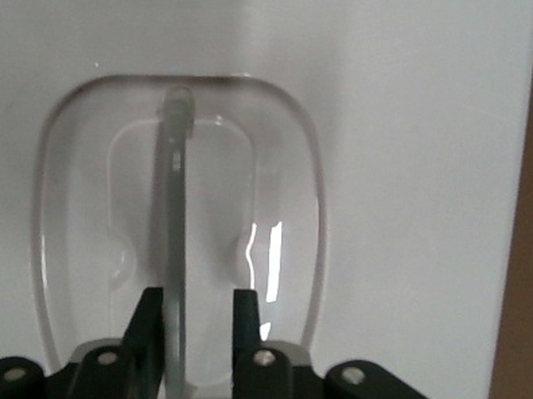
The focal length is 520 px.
Are the gripper fingertips closer than 22 mm to the handle at (178, 216)? True or false?
Answer: false
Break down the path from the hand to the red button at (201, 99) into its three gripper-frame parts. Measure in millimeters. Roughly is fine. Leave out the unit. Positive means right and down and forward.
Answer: not in the image
